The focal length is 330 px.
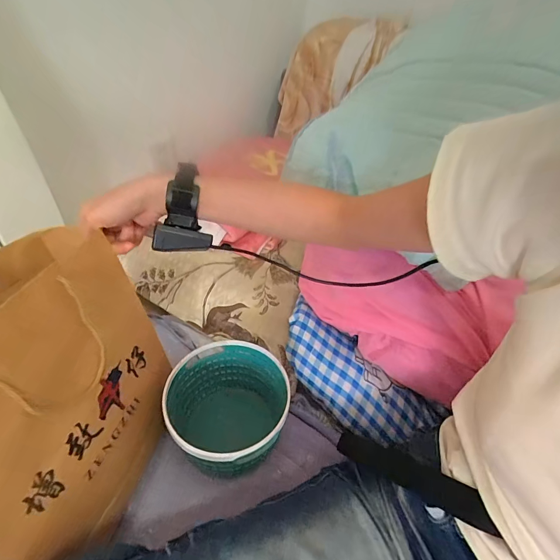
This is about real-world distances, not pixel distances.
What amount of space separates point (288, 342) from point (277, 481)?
215mm

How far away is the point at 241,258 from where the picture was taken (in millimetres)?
699

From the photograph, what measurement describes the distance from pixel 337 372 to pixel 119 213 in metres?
0.399

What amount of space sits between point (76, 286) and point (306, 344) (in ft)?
1.178

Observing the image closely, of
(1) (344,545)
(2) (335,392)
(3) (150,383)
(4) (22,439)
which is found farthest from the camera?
(2) (335,392)

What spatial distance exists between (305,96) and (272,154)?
0.244 metres

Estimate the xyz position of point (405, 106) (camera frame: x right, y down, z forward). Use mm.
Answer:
(161, -223, 424)

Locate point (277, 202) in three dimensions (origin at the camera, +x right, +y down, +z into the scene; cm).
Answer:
(-0.2, -8.8, 37.5)

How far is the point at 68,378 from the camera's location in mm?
345

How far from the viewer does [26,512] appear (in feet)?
1.001

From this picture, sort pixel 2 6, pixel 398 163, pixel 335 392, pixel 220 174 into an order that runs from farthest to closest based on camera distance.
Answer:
pixel 220 174 → pixel 2 6 → pixel 335 392 → pixel 398 163

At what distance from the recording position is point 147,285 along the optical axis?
70.4 cm

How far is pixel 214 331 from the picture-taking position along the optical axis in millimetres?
629

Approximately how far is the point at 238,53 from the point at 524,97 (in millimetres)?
789

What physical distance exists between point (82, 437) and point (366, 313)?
393 mm

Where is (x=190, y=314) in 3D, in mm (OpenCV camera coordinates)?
(-176, 67, 649)

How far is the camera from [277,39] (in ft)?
2.776

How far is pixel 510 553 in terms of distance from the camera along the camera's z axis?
283 mm

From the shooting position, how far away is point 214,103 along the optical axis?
1091 millimetres

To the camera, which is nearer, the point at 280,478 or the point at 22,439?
the point at 22,439

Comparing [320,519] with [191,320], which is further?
[191,320]

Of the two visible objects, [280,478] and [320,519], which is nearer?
[320,519]

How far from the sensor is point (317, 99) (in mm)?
1021
